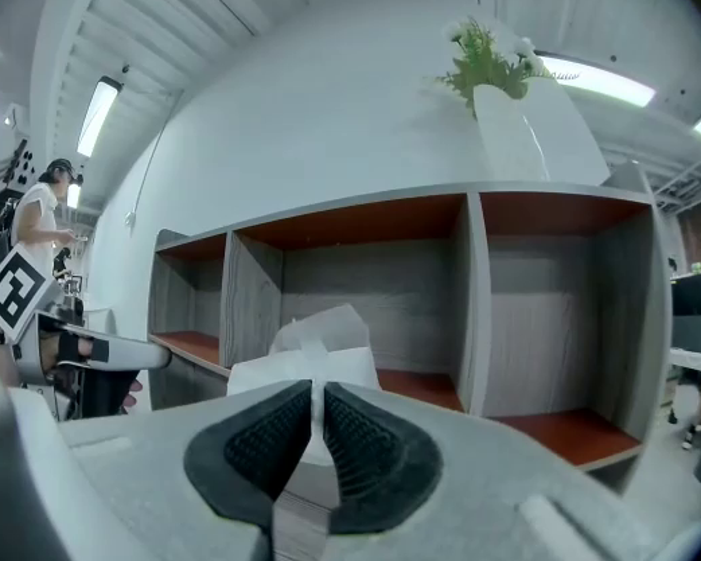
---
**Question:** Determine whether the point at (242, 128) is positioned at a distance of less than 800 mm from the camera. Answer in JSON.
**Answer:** {"estimate": true}

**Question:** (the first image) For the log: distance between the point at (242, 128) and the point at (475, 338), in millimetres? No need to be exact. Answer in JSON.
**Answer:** {"estimate_mm": 787}

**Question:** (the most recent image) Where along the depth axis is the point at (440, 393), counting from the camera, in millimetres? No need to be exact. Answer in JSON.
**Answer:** {"estimate_mm": 209}

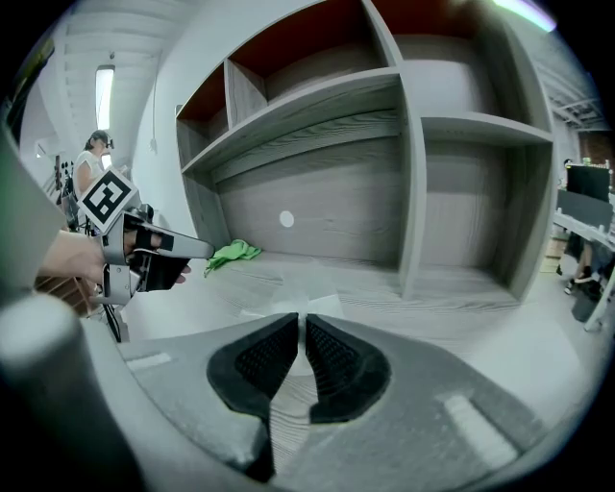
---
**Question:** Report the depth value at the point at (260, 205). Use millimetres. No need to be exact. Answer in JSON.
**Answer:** {"estimate_mm": 439}

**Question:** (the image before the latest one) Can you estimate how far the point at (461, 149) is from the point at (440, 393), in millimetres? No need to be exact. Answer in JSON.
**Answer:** {"estimate_mm": 375}

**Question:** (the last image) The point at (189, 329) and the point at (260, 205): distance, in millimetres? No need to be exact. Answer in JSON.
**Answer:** {"estimate_mm": 375}

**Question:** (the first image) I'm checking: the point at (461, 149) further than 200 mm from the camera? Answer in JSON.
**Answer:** {"estimate": true}

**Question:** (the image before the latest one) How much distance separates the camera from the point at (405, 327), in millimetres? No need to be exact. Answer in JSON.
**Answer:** {"estimate_mm": 303}

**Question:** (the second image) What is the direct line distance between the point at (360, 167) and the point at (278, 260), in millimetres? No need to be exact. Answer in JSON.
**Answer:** {"estimate_mm": 326}

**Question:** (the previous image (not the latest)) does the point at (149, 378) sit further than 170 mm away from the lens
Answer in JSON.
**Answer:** {"estimate": true}

